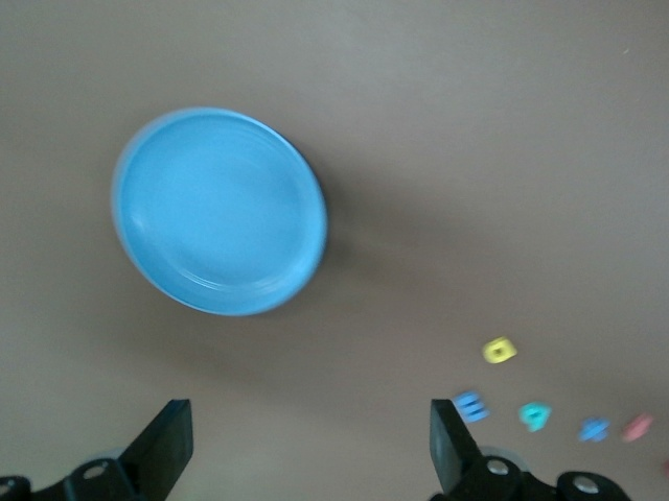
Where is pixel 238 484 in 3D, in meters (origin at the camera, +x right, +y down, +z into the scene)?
(-0.129, 0.301, 0.526)

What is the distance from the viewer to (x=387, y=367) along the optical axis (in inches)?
17.88

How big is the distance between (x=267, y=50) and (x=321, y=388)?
355mm

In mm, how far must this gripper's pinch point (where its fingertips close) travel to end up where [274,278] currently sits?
250

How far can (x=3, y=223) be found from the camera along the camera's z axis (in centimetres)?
41.4

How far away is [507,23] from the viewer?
1.094 ft

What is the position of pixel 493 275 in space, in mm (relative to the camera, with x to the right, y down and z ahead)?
(159, 20, 410)

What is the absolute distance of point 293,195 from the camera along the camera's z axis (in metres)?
0.381

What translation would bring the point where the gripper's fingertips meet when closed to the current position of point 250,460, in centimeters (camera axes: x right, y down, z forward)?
(-10.1, 19.9, 34.6)

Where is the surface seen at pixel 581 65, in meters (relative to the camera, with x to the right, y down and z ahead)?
(0.208, -0.162, 0.341)

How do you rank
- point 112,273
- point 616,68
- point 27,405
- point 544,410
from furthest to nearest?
1. point 27,405
2. point 544,410
3. point 112,273
4. point 616,68

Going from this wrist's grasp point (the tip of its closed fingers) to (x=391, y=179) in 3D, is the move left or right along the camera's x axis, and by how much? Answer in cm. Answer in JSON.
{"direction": "right", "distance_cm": 6.1}

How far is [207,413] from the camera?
48.7 cm

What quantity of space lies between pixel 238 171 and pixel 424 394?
31.8cm

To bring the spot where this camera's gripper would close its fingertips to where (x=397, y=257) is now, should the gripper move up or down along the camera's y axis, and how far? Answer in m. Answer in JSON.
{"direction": "up", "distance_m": 0.060}

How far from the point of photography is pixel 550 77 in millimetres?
346

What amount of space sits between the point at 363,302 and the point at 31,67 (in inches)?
14.86

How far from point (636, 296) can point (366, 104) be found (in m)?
0.336

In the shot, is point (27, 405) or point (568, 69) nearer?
point (568, 69)

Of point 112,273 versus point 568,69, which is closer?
point 568,69

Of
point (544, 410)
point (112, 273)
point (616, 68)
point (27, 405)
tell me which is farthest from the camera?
point (27, 405)

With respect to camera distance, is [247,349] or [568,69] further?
[247,349]

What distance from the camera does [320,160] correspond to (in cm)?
37.8

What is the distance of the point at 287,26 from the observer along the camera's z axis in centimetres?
34.1

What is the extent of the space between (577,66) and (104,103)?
420 millimetres

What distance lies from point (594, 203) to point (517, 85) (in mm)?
135

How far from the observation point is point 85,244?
418mm
